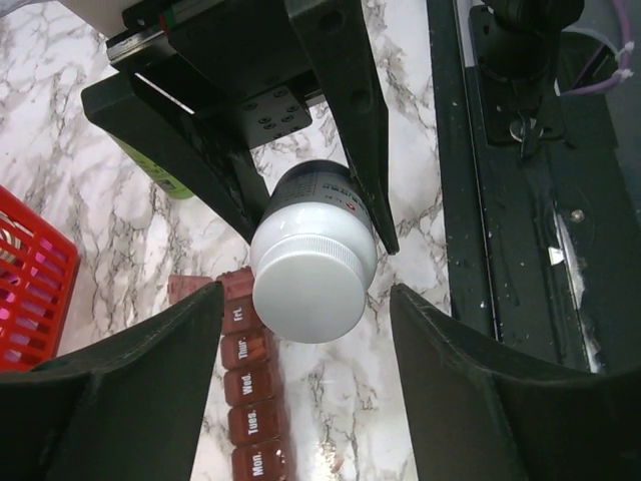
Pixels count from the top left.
Question: What distance is the pill bottle @ (312, 256) from the robot's fingertips? (Unit: centimetres) Roughly is fine. Tell me briefly.
Answer: The separation between the fingertips and the pill bottle @ (312, 256) measures 3 cm.

Question: What distance is the green bottle @ (174, 192) from the robot's fingertips? (Unit: centimetres) Roughly is fine. Tell me briefly.
Answer: The separation between the fingertips and the green bottle @ (174, 192) measures 31 cm.

Question: What distance is the cap @ (310, 286) from the robot's fingertips? (Unit: centimetres) Roughly is fine. Tell me briefly.
Answer: The separation between the fingertips and the cap @ (310, 286) measures 2 cm.

